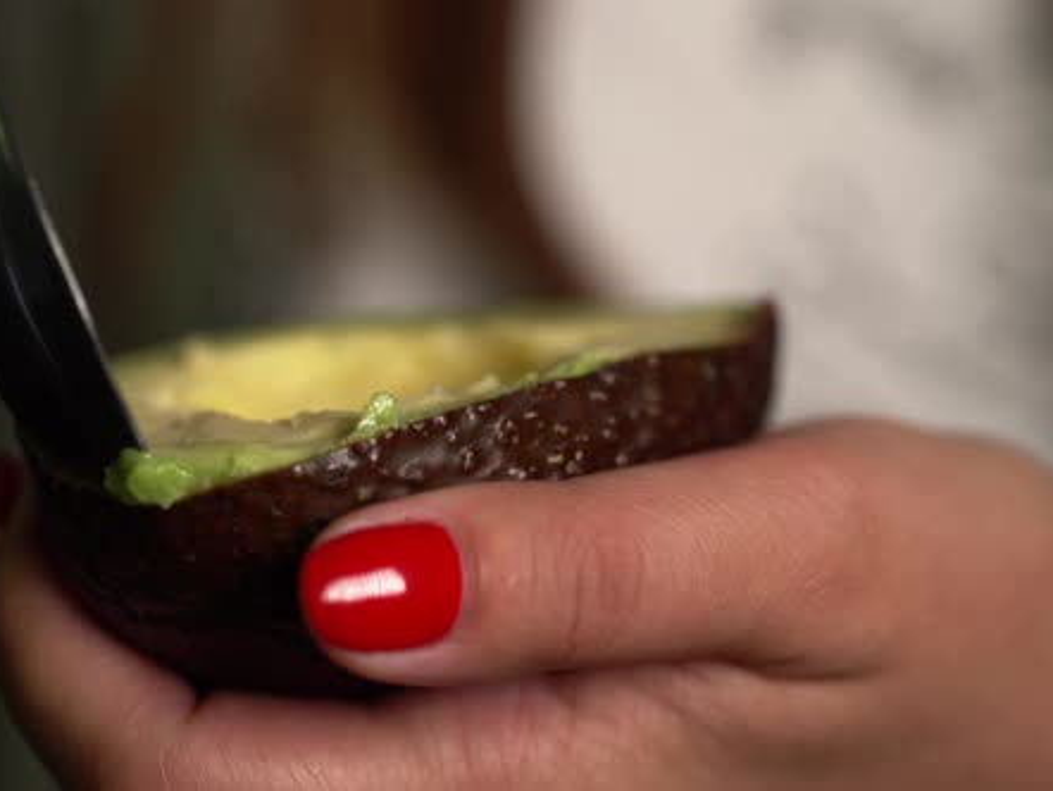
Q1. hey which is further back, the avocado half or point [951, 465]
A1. Point [951, 465]

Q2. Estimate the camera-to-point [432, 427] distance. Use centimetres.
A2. Approximately 23cm

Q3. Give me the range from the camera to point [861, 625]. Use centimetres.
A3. Approximately 25cm

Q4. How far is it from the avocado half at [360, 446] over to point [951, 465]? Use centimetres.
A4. Approximately 9cm

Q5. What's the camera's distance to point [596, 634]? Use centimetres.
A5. Approximately 22cm

